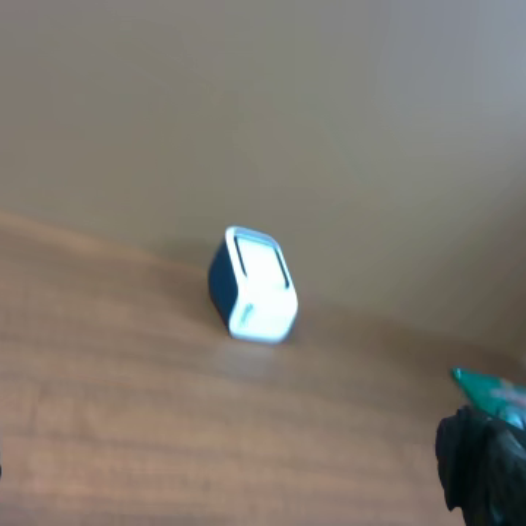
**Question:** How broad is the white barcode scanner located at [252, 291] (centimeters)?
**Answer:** 10.5 centimeters

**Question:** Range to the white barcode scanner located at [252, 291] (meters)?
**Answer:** 0.551 meters

